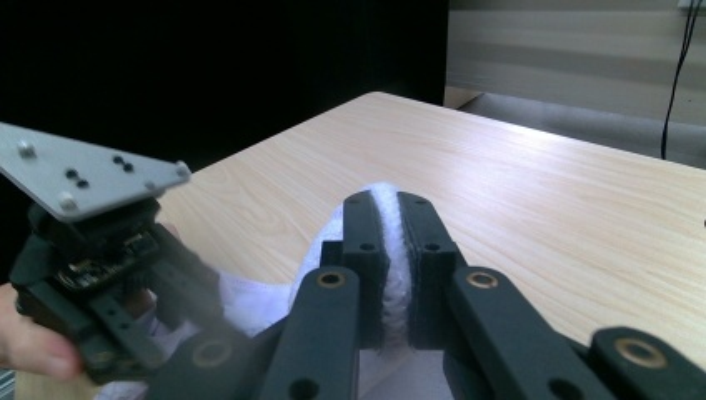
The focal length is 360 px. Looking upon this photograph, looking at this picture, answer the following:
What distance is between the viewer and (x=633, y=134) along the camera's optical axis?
1.529 m

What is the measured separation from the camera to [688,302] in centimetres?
25.4

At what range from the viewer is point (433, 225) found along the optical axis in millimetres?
93

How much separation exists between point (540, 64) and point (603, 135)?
1.577 feet

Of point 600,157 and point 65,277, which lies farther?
point 600,157

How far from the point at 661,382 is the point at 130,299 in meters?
0.259

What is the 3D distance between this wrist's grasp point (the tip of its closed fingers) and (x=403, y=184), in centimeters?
32.7

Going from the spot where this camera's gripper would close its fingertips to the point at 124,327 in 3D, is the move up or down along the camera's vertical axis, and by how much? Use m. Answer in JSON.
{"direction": "down", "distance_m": 0.061}

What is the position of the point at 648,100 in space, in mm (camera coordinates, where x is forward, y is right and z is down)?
(1197, 992, -334)

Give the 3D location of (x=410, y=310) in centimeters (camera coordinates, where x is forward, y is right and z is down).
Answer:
(8.4, 1.4, 2.5)

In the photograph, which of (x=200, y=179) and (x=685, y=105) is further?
(x=685, y=105)

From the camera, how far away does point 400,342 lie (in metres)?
0.088

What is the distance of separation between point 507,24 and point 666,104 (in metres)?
0.609

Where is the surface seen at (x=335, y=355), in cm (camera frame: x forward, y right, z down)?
(5.1, -0.2, 2.2)

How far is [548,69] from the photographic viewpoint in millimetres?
1375

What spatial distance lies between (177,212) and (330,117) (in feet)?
0.990

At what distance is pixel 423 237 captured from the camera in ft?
0.285

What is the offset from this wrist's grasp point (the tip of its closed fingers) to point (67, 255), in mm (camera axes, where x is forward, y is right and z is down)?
(90, -170, 23)

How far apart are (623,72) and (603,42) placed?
0.121 metres

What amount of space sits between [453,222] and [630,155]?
226mm

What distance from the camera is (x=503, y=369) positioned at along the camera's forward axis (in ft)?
0.163

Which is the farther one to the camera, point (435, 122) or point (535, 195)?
point (435, 122)

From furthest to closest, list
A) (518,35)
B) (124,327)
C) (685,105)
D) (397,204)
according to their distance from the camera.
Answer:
1. (518,35)
2. (685,105)
3. (124,327)
4. (397,204)

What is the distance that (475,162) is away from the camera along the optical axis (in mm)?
446

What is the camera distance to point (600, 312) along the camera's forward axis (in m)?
0.259

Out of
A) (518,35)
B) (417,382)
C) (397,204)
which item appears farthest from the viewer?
(518,35)

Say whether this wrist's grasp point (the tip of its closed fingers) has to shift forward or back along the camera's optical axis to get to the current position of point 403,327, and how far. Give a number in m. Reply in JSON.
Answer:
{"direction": "back", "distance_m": 0.027}
